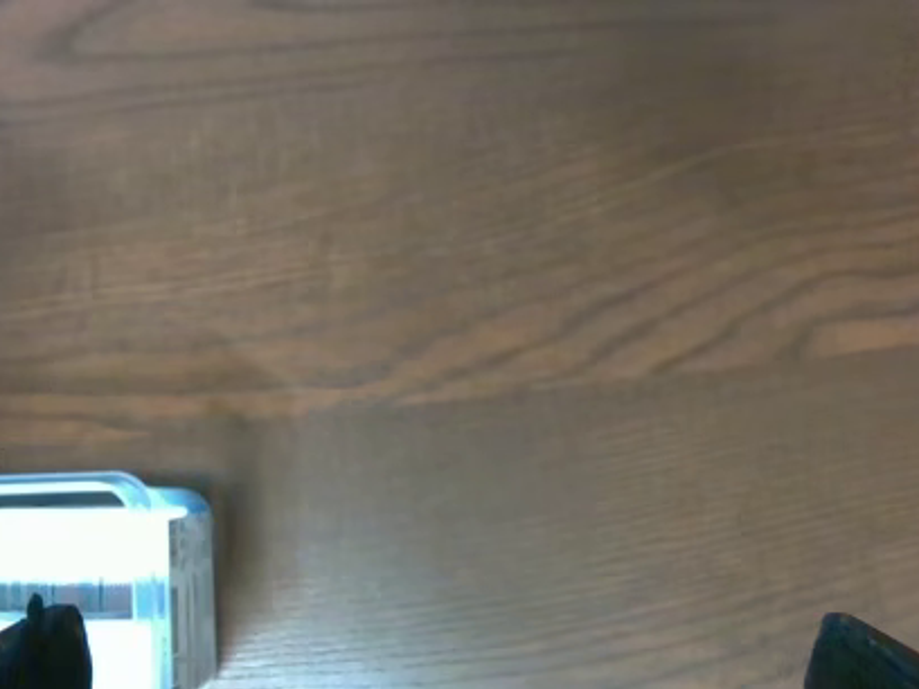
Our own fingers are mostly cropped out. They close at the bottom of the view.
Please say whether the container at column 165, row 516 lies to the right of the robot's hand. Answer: no
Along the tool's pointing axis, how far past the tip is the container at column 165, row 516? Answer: 223 mm
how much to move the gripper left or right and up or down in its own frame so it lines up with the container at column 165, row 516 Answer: left by 136 mm, then down by 124 mm
